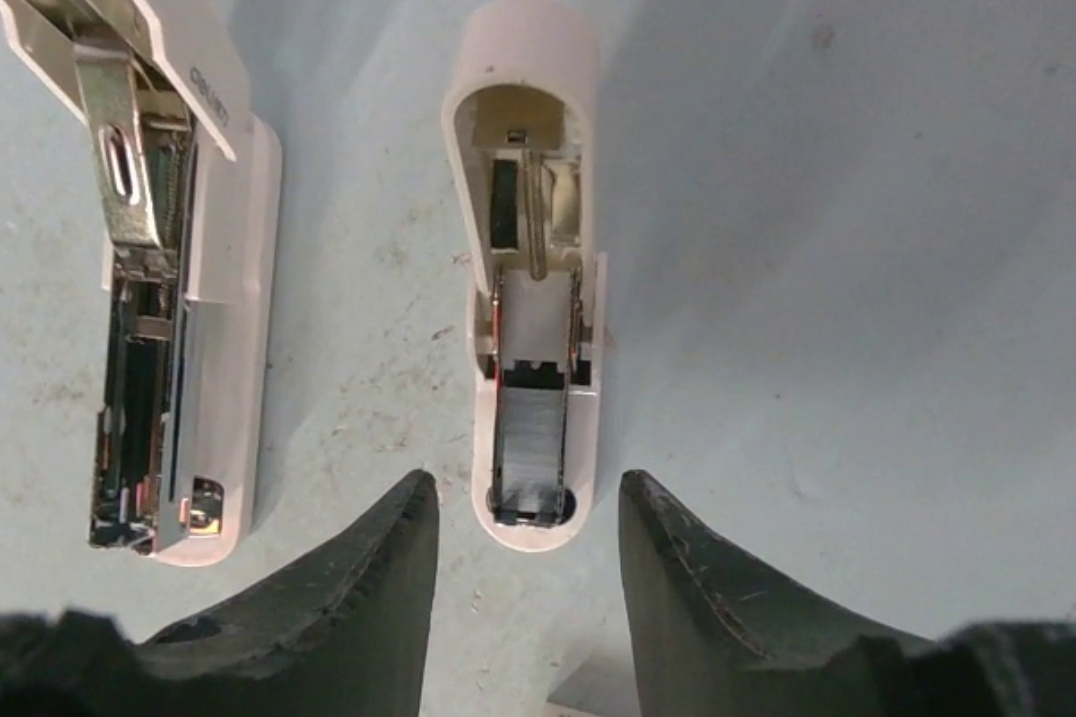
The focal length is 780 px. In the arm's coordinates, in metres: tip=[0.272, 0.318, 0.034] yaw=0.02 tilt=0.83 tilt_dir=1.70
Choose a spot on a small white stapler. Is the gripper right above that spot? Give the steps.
Small white stapler: at (117, 36)
Where the gripper would land: (534, 474)
Offset right in the picture ≈ -0.066 m
Offset up in the picture ≈ 0.080 m
Picture right, in the arm's axes = (cos(yaw), sin(yaw)) = (cos(0.02), sin(0.02)) = (1.000, 0.020)
Picture up, in the arm's axes = (-sin(yaw), cos(yaw)) = (-0.020, 1.000)
Move = offset right × picture right + offset up × picture up = -0.066 × (1.000, 0.020) + 0.080 × (-0.020, 1.000) = (-0.068, 0.079) m
Target = tip + move = (0.272, 0.318) + (-0.068, 0.079) = (0.204, 0.397) m
Length of the move = √((-0.068)² + 0.079²) = 0.104 m
Lined up (within 0.02 m)? 0.104 ≥ 0.02, so no
